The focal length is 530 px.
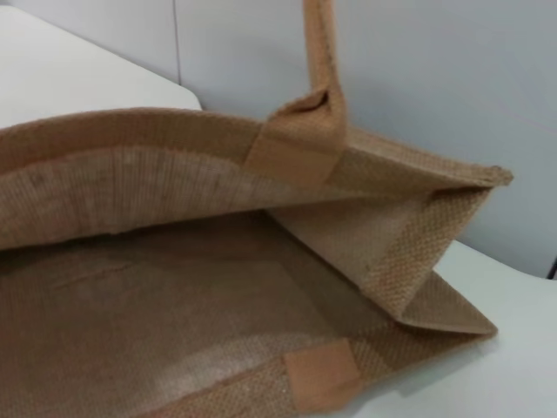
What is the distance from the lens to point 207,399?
0.260m

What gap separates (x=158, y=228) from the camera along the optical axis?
1.164 ft

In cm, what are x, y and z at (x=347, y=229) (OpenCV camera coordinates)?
(3.4, 1.1, 28.6)

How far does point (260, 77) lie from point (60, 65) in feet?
0.758

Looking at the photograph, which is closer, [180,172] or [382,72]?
[180,172]

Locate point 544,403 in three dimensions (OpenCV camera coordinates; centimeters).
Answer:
(13.2, 9.8, 27.0)

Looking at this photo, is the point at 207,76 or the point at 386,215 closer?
the point at 386,215

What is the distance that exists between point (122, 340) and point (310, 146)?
14.7 centimetres

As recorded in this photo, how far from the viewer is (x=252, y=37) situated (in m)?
0.474

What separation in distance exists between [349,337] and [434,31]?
20.9 centimetres

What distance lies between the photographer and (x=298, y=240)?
354mm

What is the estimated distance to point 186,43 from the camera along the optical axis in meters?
0.538

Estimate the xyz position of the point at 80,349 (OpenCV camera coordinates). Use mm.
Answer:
(-107, 73, 279)

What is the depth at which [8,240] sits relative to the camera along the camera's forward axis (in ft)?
0.936

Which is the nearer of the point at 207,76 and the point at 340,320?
the point at 340,320

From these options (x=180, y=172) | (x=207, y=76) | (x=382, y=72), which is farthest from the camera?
(x=207, y=76)

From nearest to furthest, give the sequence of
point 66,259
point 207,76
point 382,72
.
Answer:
point 66,259 → point 382,72 → point 207,76

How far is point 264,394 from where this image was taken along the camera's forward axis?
263 mm

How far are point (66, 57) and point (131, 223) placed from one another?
361mm

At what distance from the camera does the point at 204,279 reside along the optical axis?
323mm

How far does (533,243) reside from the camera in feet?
1.209

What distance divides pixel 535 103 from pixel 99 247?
28.7 centimetres

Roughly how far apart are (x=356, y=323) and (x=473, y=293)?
0.084 metres
